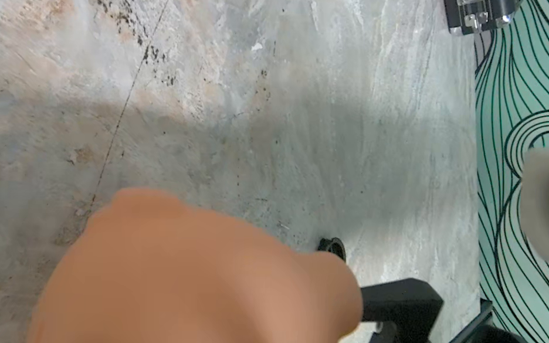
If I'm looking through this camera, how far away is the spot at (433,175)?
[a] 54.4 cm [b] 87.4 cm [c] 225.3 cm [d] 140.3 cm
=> [a] 54.4 cm
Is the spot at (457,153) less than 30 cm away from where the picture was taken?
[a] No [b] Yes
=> [a] No
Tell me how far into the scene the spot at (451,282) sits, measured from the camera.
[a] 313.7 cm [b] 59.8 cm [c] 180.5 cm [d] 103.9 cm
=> [b] 59.8 cm
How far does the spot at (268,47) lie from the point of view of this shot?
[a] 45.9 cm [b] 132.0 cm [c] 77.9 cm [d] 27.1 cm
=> [d] 27.1 cm
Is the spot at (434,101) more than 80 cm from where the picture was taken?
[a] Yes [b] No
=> [b] No
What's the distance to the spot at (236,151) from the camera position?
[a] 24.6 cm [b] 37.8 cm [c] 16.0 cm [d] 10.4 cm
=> [a] 24.6 cm
